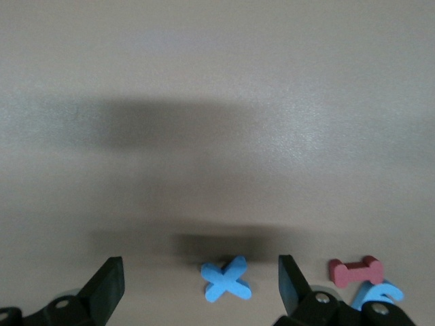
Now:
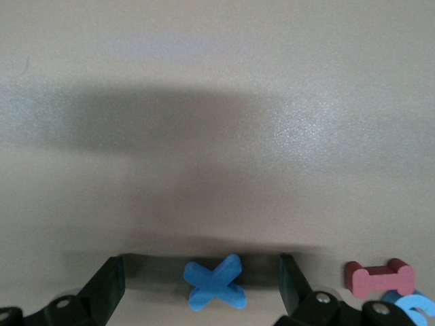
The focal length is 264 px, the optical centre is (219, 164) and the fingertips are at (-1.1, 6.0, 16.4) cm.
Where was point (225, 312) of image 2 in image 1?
[235, 302]
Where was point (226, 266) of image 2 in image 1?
[234, 265]
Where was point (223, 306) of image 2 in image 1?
[233, 297]
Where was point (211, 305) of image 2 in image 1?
[223, 296]
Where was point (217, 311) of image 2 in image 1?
[228, 301]
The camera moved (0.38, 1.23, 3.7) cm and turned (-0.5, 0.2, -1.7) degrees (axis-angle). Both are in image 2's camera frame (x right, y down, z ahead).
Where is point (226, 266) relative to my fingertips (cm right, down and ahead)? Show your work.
Same point in image 1: (234, 265)
Lens distortion: small
Corrected for the turn = (234, 265) rotated by (0.5, -0.2, 1.7) degrees = (230, 263)
Parallax in x = 230 - 226 = 4 px, too small to triangulate
Depth by eye ≈ 13.6 cm
Right of the camera = (x - centre x) × depth / focal length = (226 - 219) × 13.6 / 264 = 0.4 cm
Down from the camera = (y - centre y) × depth / focal length = (266 - 164) × 13.6 / 264 = 5.3 cm
From the fingertips = (right, down, depth) - fingertips = (0.4, 5.3, 13.6) - (-1.1, 6.0, 16.4) = (1.5, -0.7, -2.8) cm
Between the fingers? maybe
